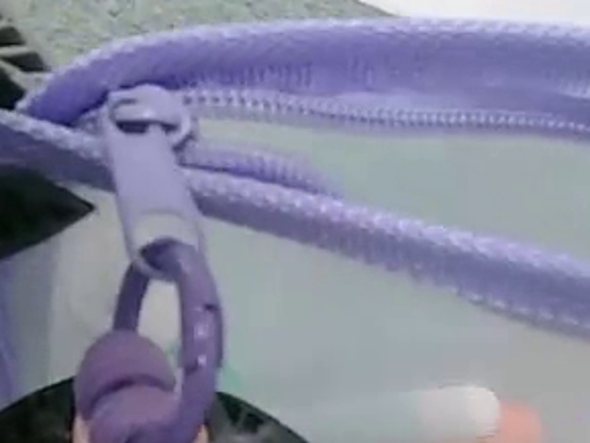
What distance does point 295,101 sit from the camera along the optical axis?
12.3cm

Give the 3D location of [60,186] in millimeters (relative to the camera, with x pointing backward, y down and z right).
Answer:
(-120, -5, -31)

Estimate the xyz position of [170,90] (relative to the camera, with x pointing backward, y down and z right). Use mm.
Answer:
(-114, -16, -16)

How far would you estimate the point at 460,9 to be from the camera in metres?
0.53

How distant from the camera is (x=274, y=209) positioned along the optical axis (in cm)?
11.6

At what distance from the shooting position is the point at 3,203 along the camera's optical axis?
113 millimetres

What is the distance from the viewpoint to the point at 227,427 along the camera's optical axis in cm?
11.2

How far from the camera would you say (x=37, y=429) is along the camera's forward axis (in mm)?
105

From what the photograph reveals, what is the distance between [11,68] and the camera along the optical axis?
0.392 ft

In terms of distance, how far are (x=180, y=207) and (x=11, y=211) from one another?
2.6cm

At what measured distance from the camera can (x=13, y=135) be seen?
0.11m

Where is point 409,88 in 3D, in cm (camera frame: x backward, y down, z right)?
(-12.8, -1.8, 1.5)

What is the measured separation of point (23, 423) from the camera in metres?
0.11
